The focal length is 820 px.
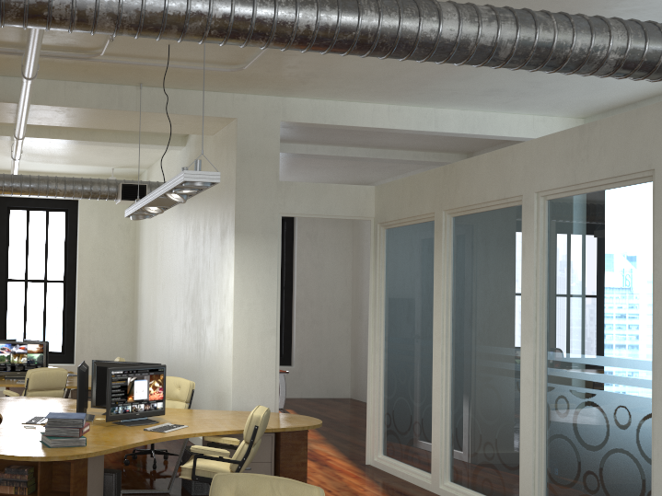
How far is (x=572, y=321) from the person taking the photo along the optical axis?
7.25 meters

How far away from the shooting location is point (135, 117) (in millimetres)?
9600

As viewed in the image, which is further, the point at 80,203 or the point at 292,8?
the point at 80,203

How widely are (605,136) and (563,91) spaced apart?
11.4ft

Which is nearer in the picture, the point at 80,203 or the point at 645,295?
the point at 645,295

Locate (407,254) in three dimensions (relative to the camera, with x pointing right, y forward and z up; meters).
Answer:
(0.84, 9.80, -0.08)

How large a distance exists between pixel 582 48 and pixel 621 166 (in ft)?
5.49

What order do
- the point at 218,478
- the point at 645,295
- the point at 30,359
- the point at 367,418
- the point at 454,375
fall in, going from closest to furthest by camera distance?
the point at 218,478
the point at 645,295
the point at 454,375
the point at 367,418
the point at 30,359

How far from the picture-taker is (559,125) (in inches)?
454

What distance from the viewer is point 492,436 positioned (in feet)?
26.8

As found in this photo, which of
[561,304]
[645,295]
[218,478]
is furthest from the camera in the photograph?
[561,304]

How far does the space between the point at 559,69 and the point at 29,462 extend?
4753 millimetres

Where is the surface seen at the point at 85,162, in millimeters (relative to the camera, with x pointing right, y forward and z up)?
(-4388, 14282, 1571)

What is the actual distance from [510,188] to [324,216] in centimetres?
277

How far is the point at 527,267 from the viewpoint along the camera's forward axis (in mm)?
7688

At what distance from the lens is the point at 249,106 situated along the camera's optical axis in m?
9.86

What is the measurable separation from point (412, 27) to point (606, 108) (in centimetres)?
686

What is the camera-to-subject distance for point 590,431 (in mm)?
6998

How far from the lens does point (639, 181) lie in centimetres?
666

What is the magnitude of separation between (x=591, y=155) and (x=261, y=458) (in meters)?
4.00

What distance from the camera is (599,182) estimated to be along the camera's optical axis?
275 inches

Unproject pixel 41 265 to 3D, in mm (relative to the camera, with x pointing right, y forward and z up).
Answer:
(-8319, 22690, -482)
